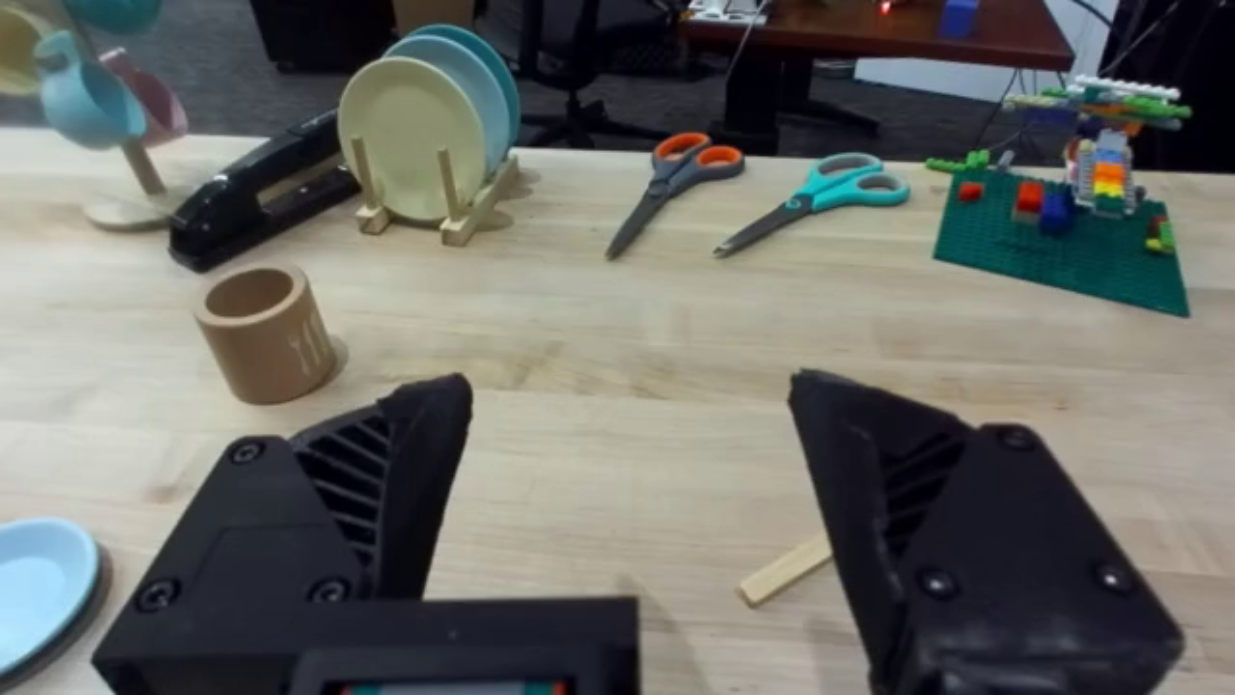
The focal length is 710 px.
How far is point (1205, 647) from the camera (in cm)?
29.4
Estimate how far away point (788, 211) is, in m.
0.550
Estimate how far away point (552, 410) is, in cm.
39.6
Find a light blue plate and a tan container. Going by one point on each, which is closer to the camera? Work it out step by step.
Light blue plate: pixel (431, 49), depth ~ 51.3 cm
Tan container: pixel (276, 329), depth ~ 37.2 cm
Compare the depths: 37.2 < 51.3
Answer: tan container
